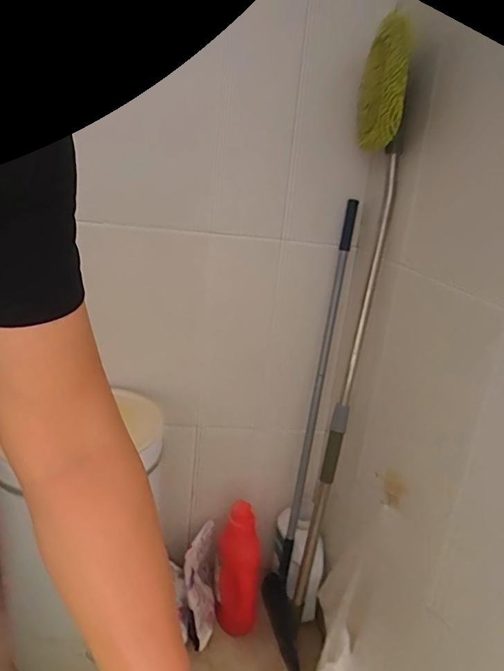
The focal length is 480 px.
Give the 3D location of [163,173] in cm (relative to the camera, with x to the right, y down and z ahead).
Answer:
(-20.5, -37.6, 111.9)

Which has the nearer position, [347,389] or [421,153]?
[421,153]

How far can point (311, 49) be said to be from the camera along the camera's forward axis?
0.936 metres

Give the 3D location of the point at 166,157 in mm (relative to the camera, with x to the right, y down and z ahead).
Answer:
(-197, -411, 1109)

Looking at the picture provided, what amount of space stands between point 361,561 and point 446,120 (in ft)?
2.745

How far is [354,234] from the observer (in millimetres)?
1052

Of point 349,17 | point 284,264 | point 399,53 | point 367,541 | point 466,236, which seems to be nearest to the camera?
point 466,236

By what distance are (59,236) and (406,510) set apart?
0.857 m

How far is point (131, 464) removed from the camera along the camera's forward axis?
36.1cm

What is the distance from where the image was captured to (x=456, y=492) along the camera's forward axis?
832 millimetres

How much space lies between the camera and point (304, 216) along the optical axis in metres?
1.029

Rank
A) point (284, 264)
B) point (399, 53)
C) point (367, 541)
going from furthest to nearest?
1. point (284, 264)
2. point (367, 541)
3. point (399, 53)

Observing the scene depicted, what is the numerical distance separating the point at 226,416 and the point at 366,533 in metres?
0.394

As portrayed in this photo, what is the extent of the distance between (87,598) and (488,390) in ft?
2.029

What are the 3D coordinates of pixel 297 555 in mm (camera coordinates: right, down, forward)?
(102, 496, 1085)

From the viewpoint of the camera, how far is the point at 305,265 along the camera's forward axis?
107.9cm

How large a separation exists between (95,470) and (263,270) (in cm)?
84.2

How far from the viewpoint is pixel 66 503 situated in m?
0.331

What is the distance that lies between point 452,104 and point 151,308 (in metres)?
0.767

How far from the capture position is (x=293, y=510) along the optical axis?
3.678 feet

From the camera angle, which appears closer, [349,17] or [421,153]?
[421,153]

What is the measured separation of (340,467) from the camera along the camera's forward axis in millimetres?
1039

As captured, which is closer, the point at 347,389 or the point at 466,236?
the point at 466,236
